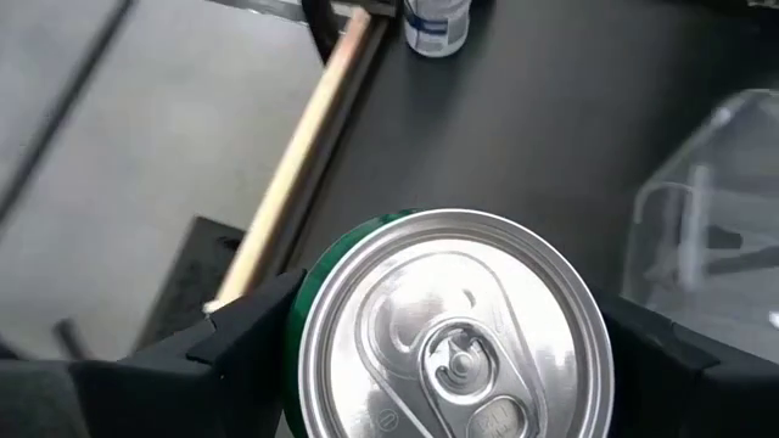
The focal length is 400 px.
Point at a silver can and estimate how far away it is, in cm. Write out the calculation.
Position in the image: (455, 348)
Edge pixels: (306, 323), (603, 323)
Size in the image = 603 - 306 = 297 px
Physical size ≈ 5.4 cm
Depth = focal length × physical size / size in the image = 400 × 5.4 / 297 = 7.3 cm
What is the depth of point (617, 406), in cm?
7.5
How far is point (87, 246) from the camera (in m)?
1.197
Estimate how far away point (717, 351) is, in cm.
6.4
